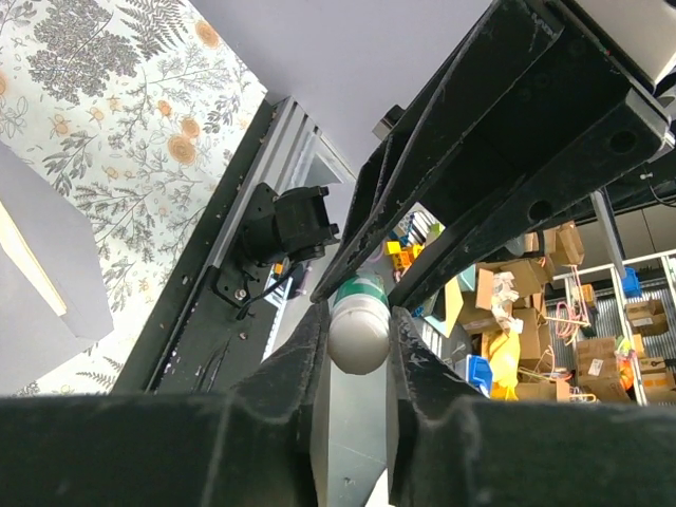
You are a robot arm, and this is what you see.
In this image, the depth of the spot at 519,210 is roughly 15.7 centimeters.
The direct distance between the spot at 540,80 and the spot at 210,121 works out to 57.6 centimeters.
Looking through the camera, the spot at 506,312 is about 302.8 centimeters away.
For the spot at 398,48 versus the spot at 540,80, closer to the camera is the spot at 540,80.
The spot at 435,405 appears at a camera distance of 7.0 centimeters.
